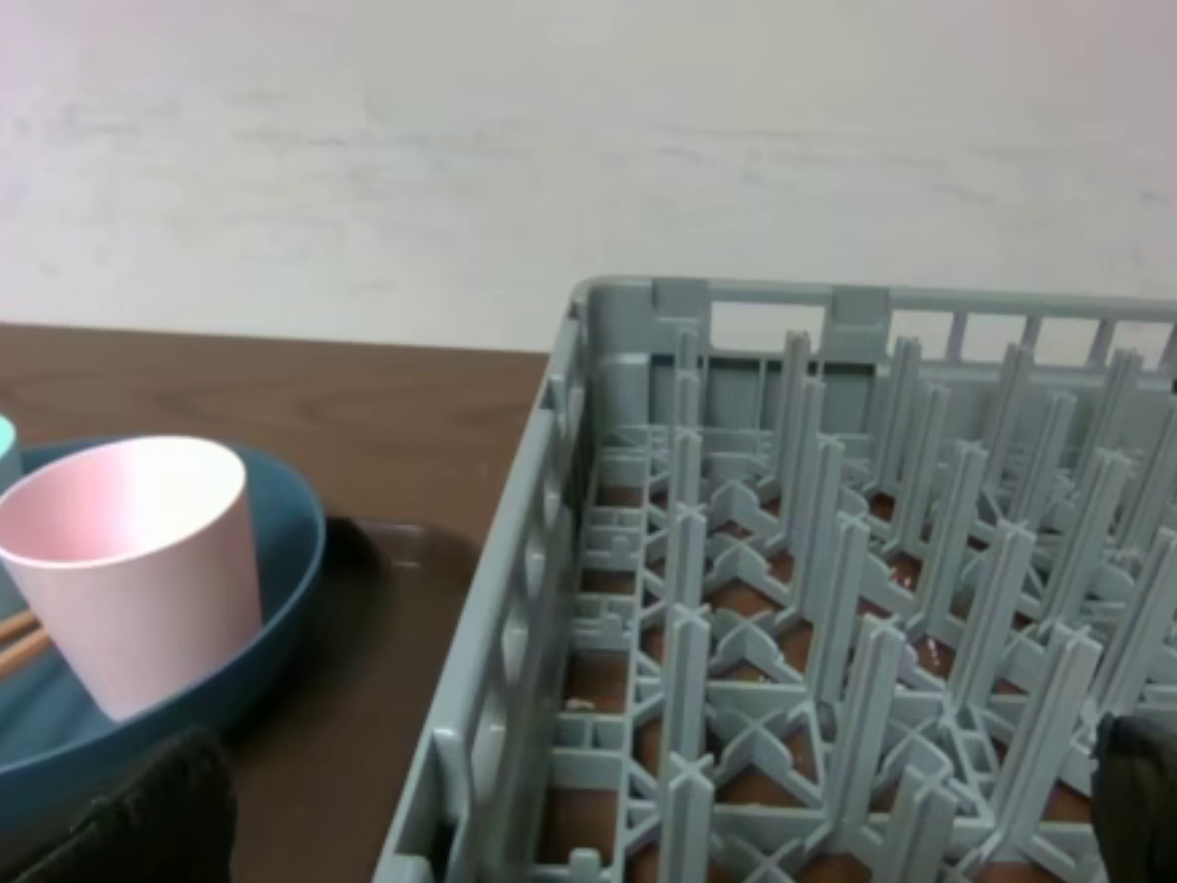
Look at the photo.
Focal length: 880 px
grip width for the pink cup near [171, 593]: 2.8 in
